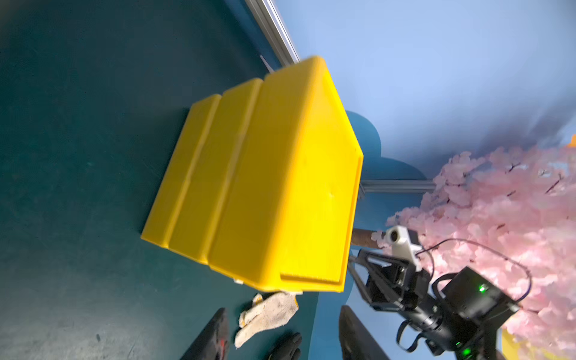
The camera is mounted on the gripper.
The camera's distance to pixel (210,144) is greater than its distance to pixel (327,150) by 32 mm.
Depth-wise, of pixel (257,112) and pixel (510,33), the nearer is pixel (257,112).
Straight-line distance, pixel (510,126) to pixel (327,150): 533 mm.
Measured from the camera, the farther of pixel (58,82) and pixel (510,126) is pixel (510,126).
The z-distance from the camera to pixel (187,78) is 310 mm.
